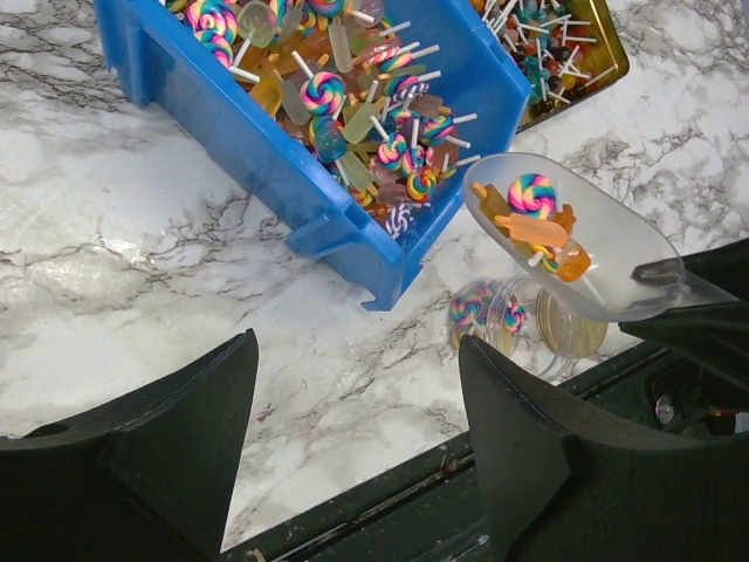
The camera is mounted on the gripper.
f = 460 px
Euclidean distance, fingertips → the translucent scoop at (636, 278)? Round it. 16 centimeters
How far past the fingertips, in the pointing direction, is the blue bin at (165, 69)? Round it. 15 centimeters
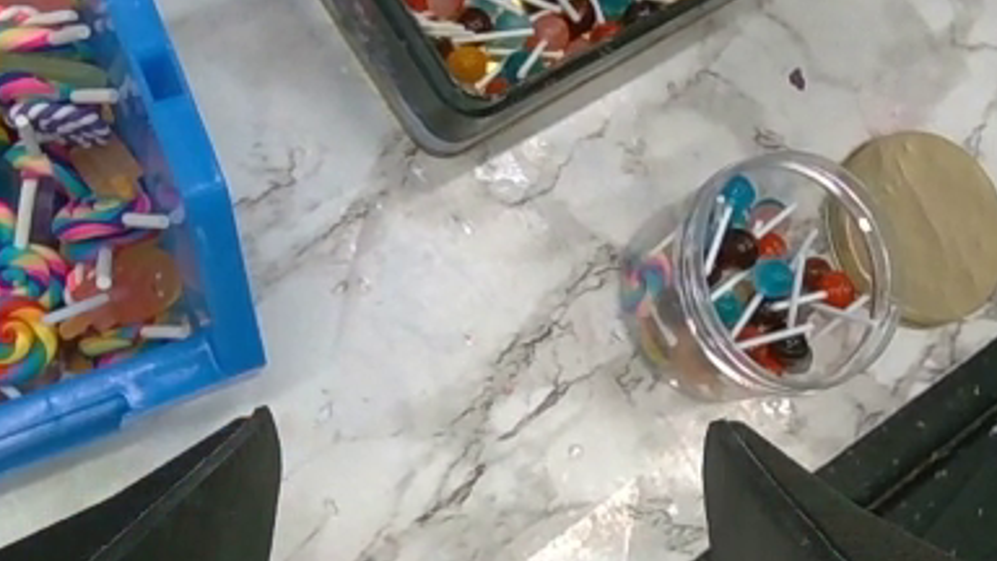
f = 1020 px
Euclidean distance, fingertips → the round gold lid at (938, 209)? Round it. 34 centimeters
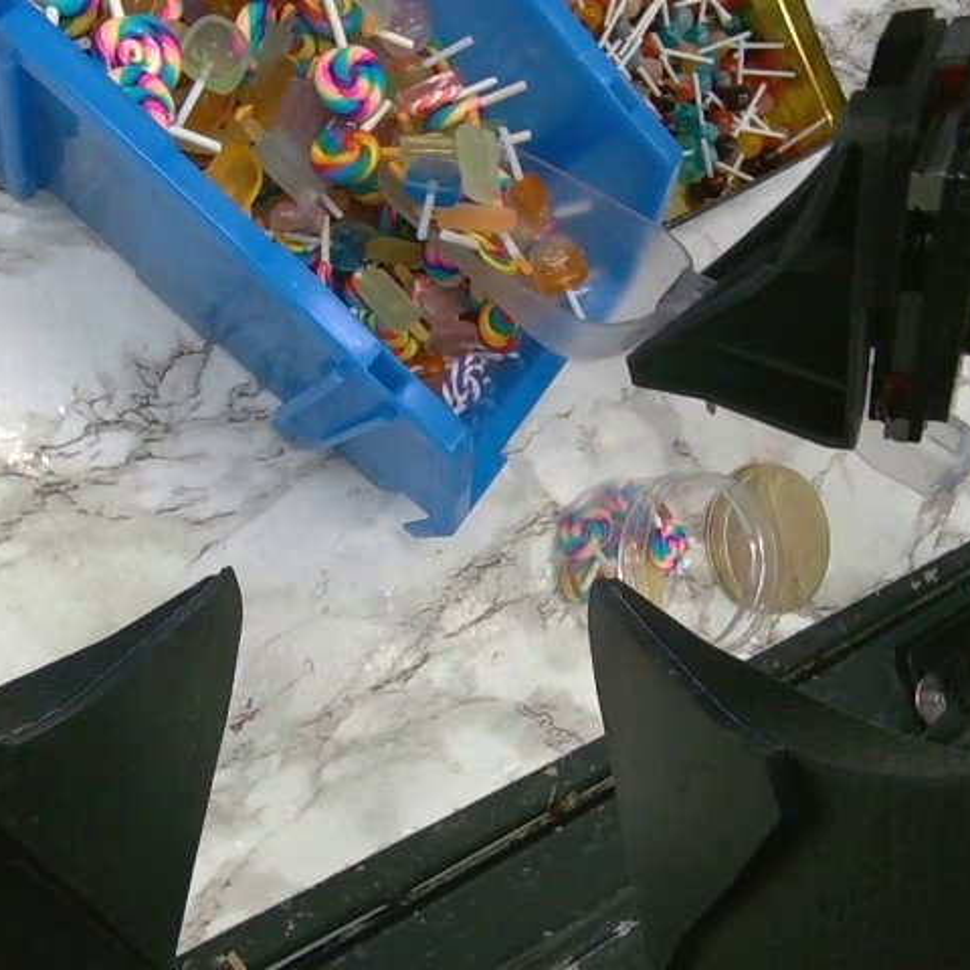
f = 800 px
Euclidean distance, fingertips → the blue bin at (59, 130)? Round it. 19 centimeters
